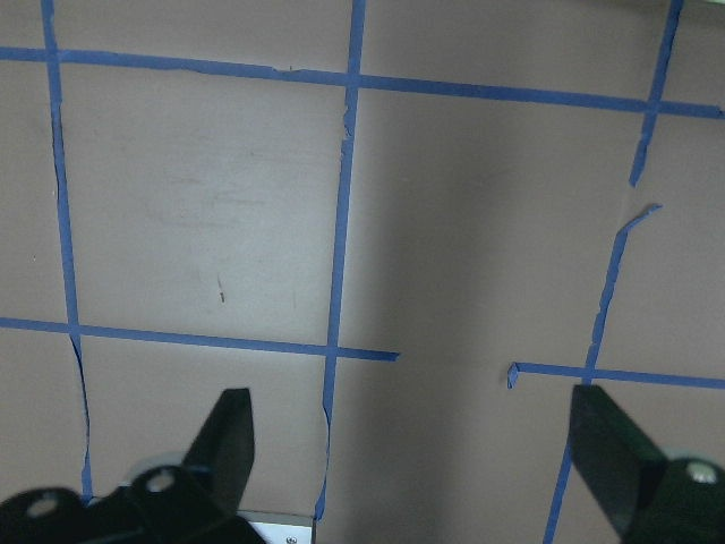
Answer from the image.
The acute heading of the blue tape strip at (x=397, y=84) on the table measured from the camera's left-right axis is 4°.
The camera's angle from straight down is 19°.
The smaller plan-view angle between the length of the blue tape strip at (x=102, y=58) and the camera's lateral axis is 5°.
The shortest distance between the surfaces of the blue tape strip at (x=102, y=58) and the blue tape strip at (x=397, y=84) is 1.1 centimetres.
